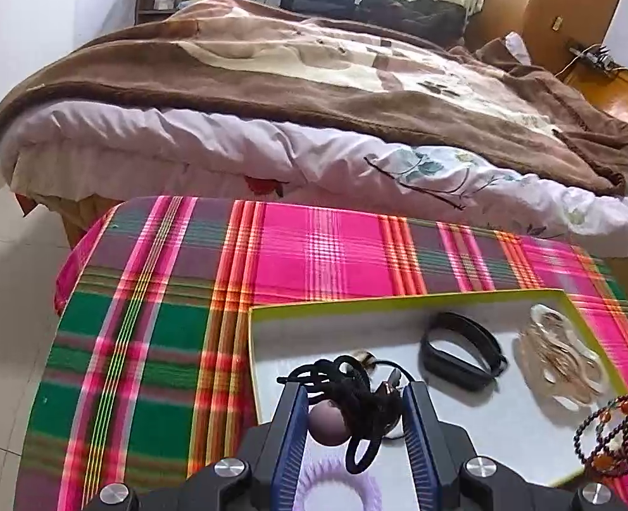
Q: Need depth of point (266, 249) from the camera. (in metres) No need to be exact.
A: Point (266, 249) sits about 0.33 metres away.
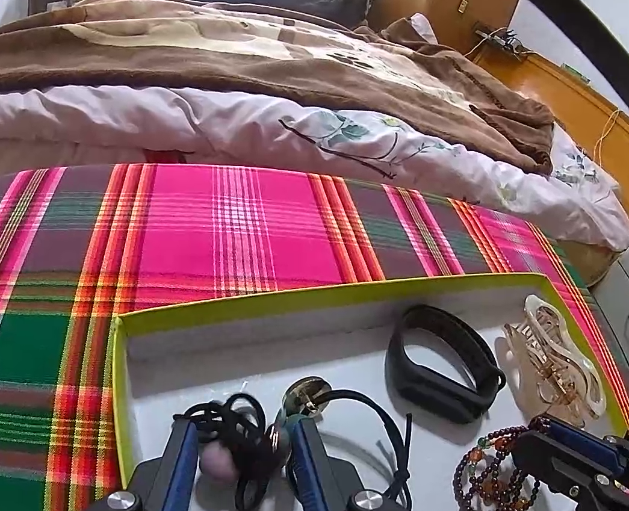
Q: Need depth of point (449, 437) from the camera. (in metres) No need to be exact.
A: Point (449, 437) sits about 0.16 metres away.
